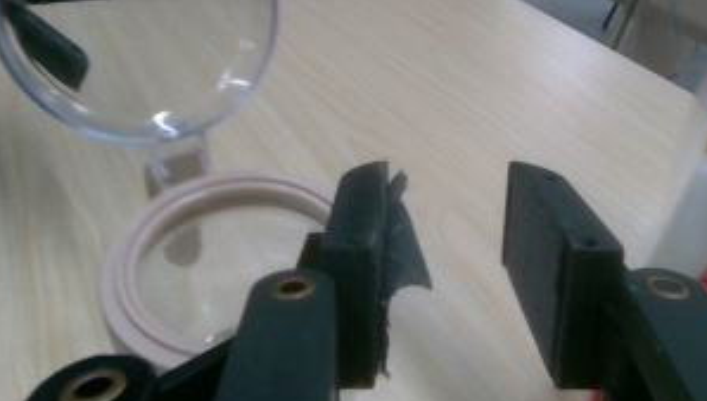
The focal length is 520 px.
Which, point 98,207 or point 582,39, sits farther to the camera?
point 582,39

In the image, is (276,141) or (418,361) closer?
(418,361)

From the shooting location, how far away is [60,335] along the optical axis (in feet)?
0.779

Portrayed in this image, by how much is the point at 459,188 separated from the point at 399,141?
5.9 cm

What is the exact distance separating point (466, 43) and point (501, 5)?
123mm

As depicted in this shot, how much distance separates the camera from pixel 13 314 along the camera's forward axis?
0.244 meters

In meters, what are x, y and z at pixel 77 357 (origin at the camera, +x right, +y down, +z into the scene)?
(-0.115, 0.065, 0.230)

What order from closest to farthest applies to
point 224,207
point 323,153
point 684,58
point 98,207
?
point 224,207 → point 98,207 → point 323,153 → point 684,58

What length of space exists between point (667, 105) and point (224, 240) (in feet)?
1.410

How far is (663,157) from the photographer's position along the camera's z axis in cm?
37.9

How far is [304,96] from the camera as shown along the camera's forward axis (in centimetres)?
39.3

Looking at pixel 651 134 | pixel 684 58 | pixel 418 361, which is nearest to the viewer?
pixel 418 361

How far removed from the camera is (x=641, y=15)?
139.9 centimetres

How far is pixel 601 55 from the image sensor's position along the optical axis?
1.651 ft

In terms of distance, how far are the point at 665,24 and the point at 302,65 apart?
4.693 feet

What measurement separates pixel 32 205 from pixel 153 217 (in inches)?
6.57

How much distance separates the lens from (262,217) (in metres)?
0.186

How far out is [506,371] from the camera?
9.33 inches

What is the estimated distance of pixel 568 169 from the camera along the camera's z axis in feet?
1.173

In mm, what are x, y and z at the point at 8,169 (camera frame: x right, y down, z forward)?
(-195, -18, 309)

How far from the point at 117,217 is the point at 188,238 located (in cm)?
13.3

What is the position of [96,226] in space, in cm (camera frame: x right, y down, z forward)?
(-13.5, 1.3, 28.5)

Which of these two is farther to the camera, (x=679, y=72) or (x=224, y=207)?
(x=679, y=72)
